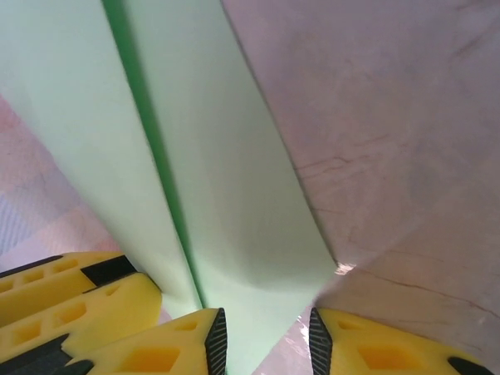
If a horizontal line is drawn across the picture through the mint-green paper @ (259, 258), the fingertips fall below it.
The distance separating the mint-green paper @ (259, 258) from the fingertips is 2 centimetres.
